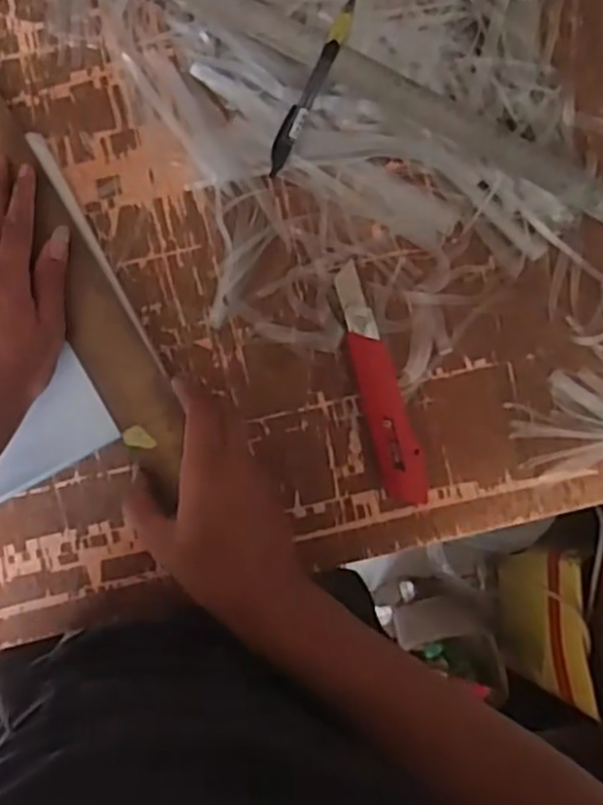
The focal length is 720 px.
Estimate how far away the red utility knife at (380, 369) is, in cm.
52.6
